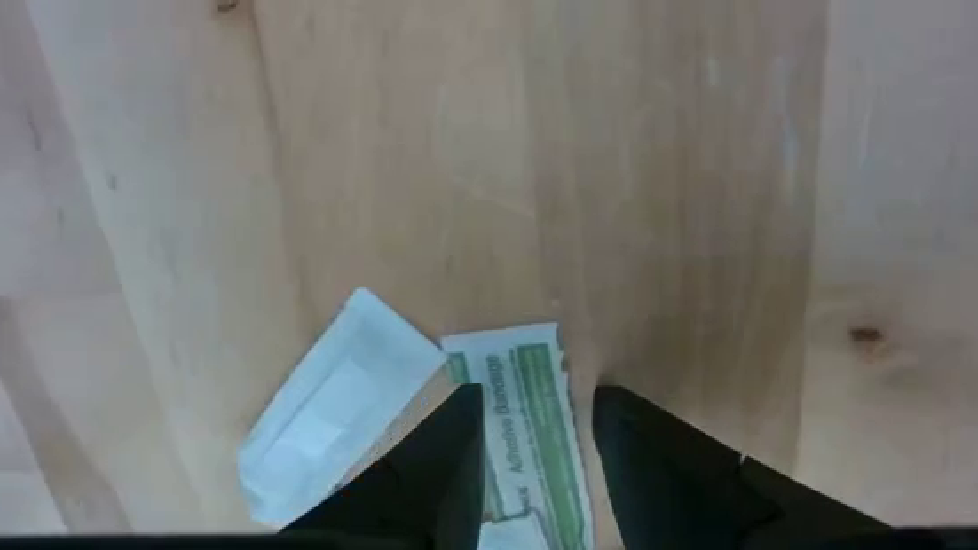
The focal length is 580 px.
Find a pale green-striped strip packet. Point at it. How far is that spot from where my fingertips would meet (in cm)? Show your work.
Where the fingertips would meet: pixel (559, 418), depth: about 10.9 cm
Pale green-striped strip packet: pixel (508, 361), depth: about 8.9 cm
Forward = object depth - fingertip depth = 8.9 - 10.9 = -2.0 cm
Right of the fingertips: about -1.0 cm
Down from the fingertips: about -1.2 cm
Distance = sqrt(forward^2 + right^2 + down^2) = sqrt((-2.0)^2 + (-1.0)^2 + (-1.2)^2) = 2.5 cm
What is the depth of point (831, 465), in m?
0.089
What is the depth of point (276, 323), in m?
0.093
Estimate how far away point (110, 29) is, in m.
0.081
